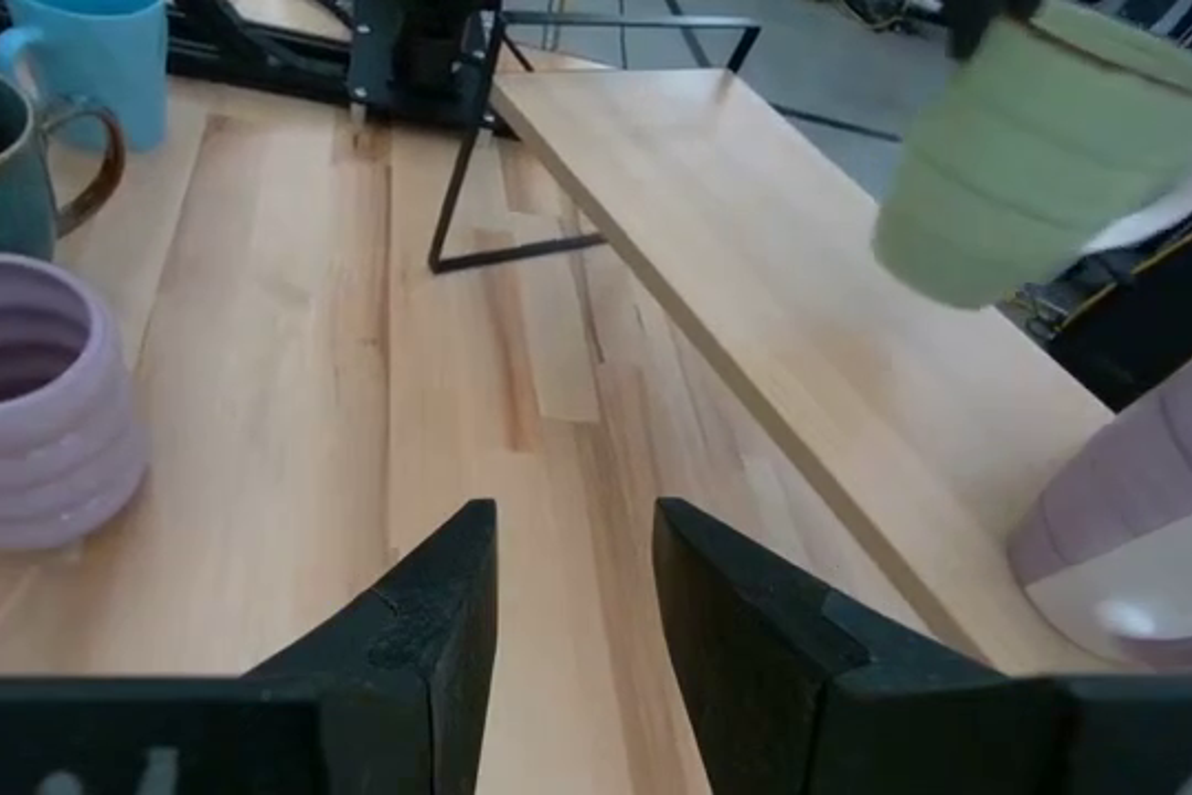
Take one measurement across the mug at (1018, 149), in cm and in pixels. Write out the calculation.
Actual size ≈ 8.3 cm
Opposite edges: (935, 101), (1132, 215)
Size in pixels = √((1132 − 935)² + (215 − 101)²) = 228 px
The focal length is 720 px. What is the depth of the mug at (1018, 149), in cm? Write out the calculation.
Depth = focal length × actual size ÷ size in pixels = 720 × 8.3 ÷ 228 = 26.2 cm
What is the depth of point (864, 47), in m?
3.574
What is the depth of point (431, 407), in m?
0.428
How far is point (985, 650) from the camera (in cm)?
24.6
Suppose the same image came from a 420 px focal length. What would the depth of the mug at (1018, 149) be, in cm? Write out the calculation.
Depth = focal length × actual size ÷ size in pixels = 420 × 8.3 ÷ 228 = 15.3 cm
